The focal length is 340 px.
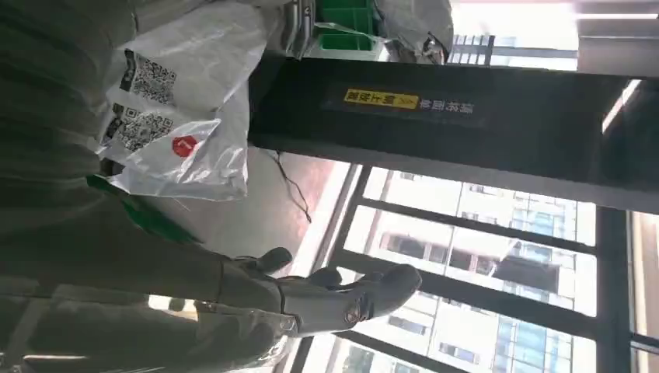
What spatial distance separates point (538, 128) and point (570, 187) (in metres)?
0.068

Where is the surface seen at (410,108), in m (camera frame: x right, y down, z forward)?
(0.096, -0.096, 0.399)

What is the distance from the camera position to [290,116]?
44.2 cm

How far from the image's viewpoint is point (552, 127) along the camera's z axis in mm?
340

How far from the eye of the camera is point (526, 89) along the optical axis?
370mm

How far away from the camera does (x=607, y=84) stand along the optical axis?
0.346 meters

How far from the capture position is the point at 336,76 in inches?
17.90

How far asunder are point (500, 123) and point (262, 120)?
291 millimetres

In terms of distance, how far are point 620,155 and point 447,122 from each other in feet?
0.525

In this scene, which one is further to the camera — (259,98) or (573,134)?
(259,98)

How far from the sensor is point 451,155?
1.167ft

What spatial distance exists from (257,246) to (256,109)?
0.247 metres

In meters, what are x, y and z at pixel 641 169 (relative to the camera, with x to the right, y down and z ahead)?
(0.280, -0.018, 0.299)

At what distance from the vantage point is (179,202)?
1.198ft

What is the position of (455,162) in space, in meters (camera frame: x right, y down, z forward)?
(0.131, -0.027, 0.351)

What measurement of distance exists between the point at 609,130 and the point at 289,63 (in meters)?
0.394

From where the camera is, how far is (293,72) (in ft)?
1.579

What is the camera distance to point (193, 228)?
1.299ft

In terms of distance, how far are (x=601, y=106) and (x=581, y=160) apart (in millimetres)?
69
